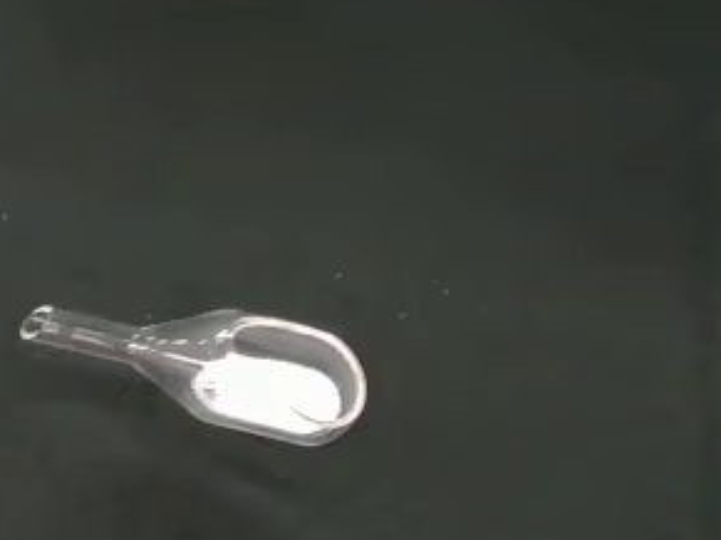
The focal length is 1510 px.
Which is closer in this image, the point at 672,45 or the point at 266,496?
the point at 266,496

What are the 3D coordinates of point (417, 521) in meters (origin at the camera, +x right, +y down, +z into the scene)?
(0.016, 0.075, 0.458)

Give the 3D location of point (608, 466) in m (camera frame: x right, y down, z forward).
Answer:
(0.076, 0.061, 0.483)

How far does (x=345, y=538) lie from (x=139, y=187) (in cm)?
13.9

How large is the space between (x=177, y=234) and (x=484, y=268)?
0.104 meters

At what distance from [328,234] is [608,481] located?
0.119 meters

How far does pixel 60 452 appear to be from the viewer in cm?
44.4

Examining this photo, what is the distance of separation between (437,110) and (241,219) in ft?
0.302

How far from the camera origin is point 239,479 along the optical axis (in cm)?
45.2

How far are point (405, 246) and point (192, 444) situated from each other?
0.108 m

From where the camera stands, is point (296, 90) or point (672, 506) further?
point (296, 90)

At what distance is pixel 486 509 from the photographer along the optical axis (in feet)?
1.527

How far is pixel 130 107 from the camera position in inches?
20.61

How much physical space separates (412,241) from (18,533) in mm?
169

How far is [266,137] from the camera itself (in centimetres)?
52.9

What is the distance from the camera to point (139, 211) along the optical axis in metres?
0.499

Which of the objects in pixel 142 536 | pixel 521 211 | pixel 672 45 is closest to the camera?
pixel 142 536

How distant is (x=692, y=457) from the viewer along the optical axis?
49.3cm

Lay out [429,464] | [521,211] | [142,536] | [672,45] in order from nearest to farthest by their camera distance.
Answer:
[142,536]
[429,464]
[521,211]
[672,45]

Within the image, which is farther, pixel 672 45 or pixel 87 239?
pixel 672 45

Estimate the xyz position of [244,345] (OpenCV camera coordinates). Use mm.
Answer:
(-35, 23, 462)

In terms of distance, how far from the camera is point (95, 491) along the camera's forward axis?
439 mm

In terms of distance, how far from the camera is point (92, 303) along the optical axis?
475 millimetres
